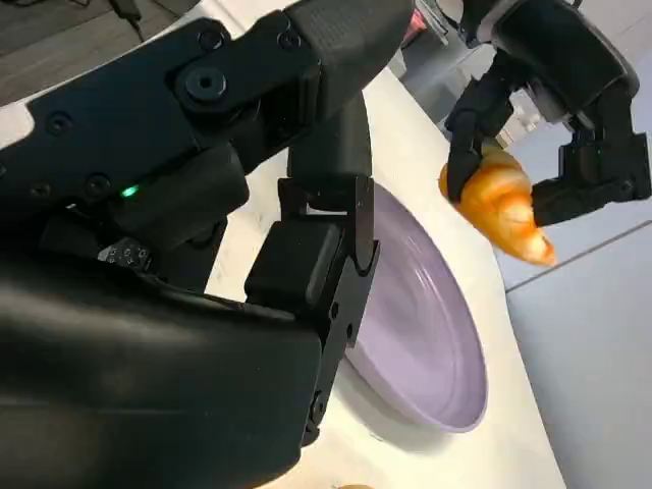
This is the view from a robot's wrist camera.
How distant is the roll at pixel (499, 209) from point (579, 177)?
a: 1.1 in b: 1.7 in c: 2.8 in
b
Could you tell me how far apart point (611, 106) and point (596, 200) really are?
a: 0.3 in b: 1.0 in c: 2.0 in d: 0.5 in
c
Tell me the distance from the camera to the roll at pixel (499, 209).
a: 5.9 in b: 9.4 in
b
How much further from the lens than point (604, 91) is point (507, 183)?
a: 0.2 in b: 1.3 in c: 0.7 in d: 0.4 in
b
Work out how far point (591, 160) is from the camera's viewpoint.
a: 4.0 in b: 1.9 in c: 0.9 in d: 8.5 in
d
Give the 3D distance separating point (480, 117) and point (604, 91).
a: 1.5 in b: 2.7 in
b
